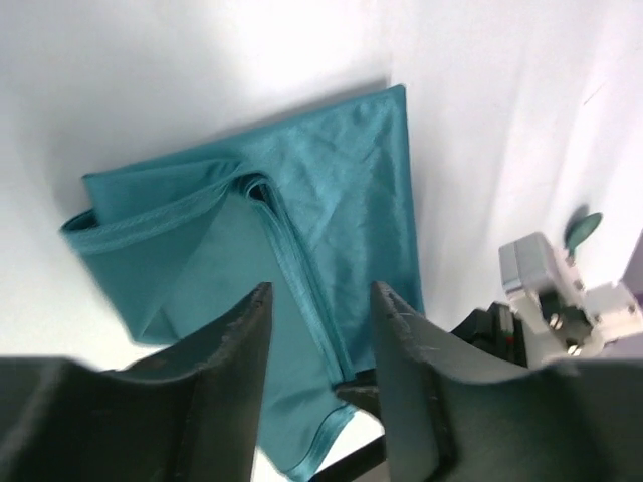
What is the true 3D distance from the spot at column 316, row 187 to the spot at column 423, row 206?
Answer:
Around 9.5 centimetres, point to point.
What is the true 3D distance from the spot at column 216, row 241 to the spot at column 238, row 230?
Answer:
Around 1.3 centimetres, point to point.
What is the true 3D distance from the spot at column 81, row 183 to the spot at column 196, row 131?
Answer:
Around 5.2 centimetres, point to point.
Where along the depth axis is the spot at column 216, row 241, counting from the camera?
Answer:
About 20.2 centimetres.
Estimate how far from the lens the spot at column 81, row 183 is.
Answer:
Looks like 16.2 centimetres.
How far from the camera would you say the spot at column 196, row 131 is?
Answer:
The spot at column 196, row 131 sits about 17.7 centimetres away.
